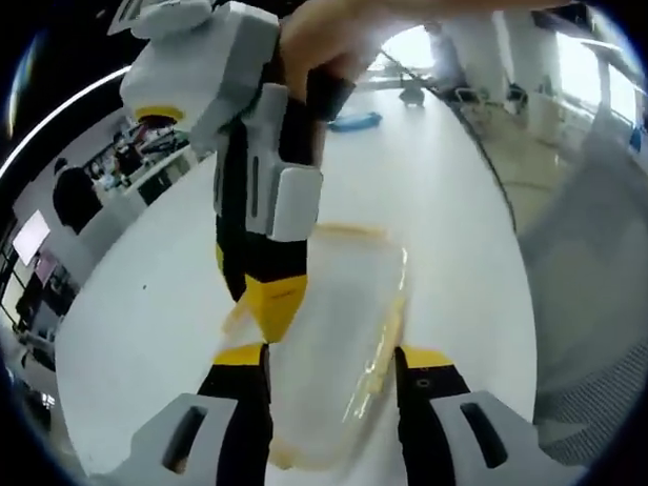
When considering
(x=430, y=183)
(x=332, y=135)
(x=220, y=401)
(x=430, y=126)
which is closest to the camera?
(x=220, y=401)

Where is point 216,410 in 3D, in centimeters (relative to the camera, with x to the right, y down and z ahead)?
(-3.4, 5.2, 4.9)

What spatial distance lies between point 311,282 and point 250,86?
8.36 inches

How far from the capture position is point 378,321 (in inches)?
7.70

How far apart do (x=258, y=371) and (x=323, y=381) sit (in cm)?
11.2

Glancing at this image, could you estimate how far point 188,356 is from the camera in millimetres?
210

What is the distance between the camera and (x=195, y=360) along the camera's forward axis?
0.205 m

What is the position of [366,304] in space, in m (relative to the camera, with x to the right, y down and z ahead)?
(0.042, 0.061, 0.212)

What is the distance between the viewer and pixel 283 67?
0.073m

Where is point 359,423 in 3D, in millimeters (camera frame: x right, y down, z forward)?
(26, 141, 131)

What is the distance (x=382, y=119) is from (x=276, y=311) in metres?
0.784

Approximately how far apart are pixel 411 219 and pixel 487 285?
136 mm

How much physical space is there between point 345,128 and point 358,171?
1.081 ft

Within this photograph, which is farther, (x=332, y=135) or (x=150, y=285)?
(x=332, y=135)

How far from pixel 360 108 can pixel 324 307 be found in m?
1.015

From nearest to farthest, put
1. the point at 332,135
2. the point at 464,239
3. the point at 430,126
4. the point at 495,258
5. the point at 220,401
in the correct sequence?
1. the point at 220,401
2. the point at 495,258
3. the point at 464,239
4. the point at 430,126
5. the point at 332,135

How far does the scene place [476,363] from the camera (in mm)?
135

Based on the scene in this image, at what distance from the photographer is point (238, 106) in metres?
0.073

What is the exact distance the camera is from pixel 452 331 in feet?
0.538

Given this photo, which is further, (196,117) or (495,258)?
(495,258)

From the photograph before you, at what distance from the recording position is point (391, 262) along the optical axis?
0.242m

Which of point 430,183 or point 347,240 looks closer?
point 347,240

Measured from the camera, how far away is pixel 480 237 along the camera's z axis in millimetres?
227
